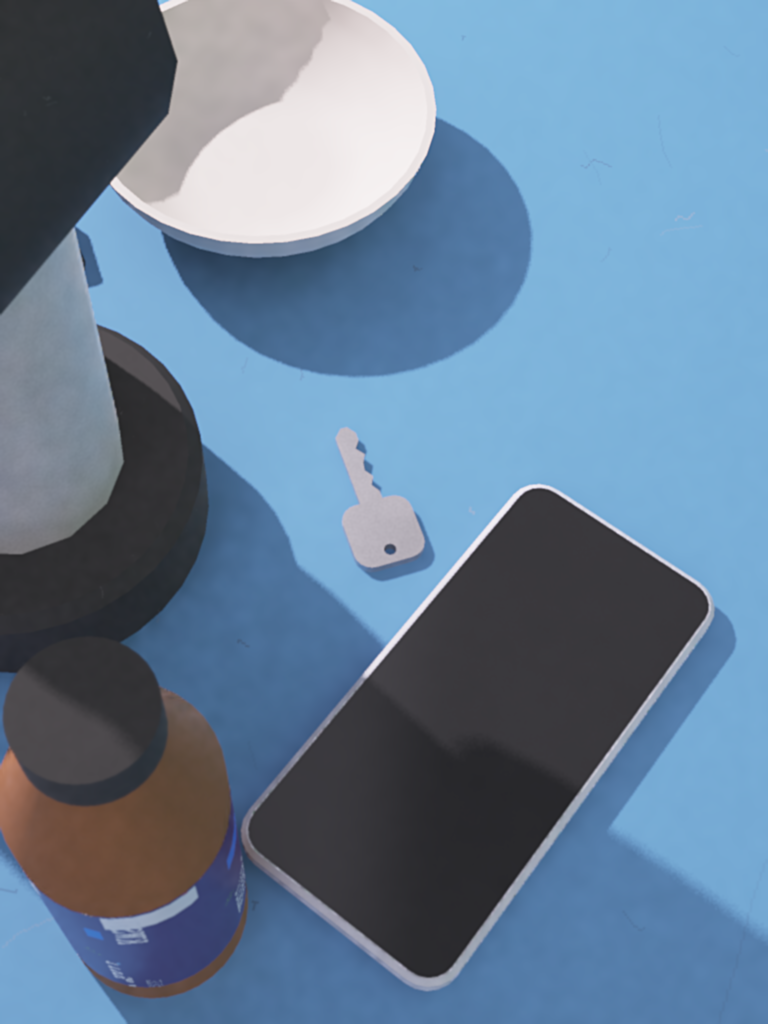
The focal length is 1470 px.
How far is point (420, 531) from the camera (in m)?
0.466
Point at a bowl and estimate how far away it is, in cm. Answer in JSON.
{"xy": [280, 126], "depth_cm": 54.6}
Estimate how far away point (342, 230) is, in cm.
48.7
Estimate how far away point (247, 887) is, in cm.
41.2
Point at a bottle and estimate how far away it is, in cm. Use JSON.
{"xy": [122, 817], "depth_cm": 29.2}
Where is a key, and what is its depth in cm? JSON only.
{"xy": [376, 516], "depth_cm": 46.8}
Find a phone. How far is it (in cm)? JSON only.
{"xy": [477, 735], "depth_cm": 42.8}
